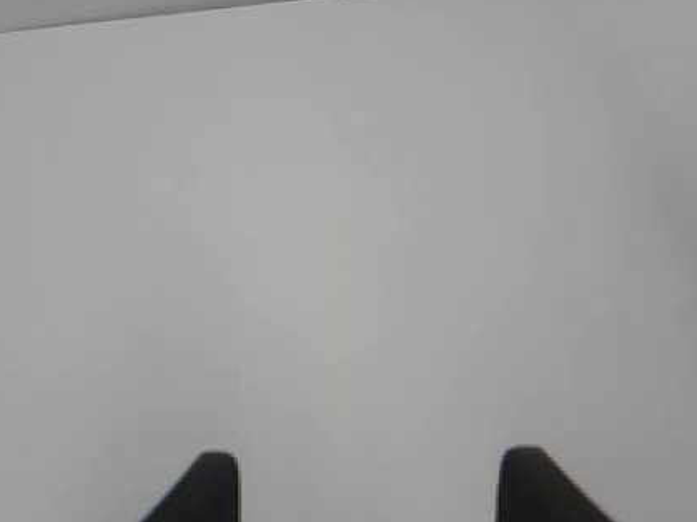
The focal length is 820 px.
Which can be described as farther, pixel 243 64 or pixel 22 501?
pixel 243 64

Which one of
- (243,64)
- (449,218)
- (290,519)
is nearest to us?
(290,519)

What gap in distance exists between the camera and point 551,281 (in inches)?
18.73

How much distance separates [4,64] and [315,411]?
436 mm

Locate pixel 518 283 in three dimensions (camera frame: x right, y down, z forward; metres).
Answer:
(0.099, 0.013, 0.477)

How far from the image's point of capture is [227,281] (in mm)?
492

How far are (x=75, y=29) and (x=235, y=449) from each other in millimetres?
451

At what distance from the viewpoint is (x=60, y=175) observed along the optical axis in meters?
0.572

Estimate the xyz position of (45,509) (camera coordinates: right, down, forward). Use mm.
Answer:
(-146, 120, 397)

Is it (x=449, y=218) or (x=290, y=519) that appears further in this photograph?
(x=449, y=218)

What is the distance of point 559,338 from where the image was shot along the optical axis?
447mm

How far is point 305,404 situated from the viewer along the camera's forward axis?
0.428 m

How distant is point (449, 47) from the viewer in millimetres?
652

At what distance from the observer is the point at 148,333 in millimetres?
469

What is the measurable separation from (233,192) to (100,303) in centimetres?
11.8

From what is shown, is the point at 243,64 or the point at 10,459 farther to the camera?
the point at 243,64

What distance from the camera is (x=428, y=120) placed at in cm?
58.9

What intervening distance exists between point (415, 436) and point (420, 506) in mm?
38

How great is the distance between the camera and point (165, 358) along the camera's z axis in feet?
1.495

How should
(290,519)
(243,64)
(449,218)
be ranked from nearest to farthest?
(290,519) < (449,218) < (243,64)

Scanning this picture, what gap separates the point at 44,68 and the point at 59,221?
0.190 meters

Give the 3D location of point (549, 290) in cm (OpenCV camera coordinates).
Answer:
(11.6, 1.7, 47.2)

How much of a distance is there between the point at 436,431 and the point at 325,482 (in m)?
0.062
